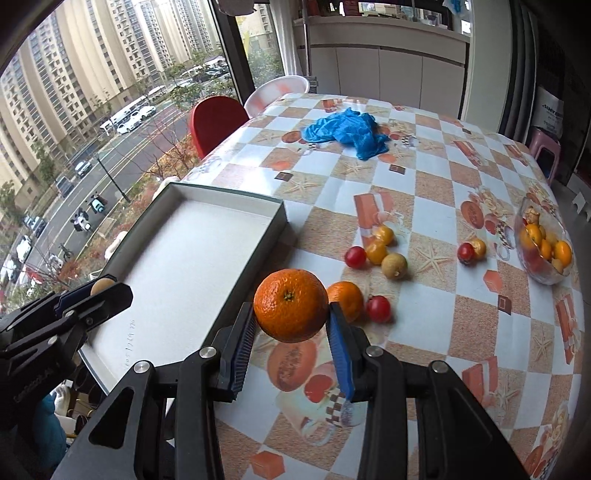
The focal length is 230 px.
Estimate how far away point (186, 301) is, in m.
0.234
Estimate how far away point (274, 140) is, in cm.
41.0
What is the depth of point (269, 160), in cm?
36.9
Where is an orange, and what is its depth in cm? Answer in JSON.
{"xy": [290, 302], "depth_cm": 10.4}
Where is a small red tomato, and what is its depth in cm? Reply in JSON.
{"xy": [378, 310], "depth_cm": 18.3}
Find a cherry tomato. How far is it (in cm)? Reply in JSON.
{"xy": [466, 254], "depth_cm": 19.3}
